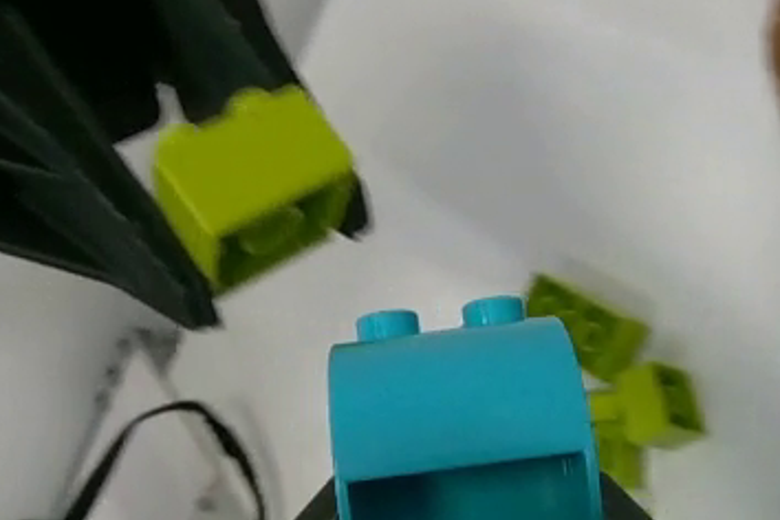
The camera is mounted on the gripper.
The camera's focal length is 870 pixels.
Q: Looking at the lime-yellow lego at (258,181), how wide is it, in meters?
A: It's about 0.035m across.
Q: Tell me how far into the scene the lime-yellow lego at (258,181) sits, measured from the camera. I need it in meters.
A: About 0.157m from the camera.
